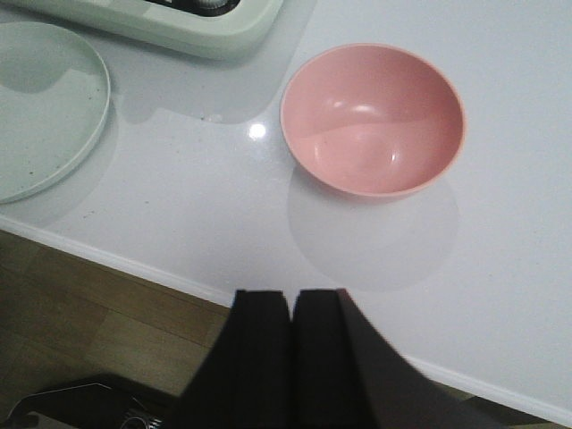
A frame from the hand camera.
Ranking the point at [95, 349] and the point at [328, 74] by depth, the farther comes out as the point at [95, 349].
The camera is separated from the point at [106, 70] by 38.7 centimetres.
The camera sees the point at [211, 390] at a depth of 7.7 centimetres.
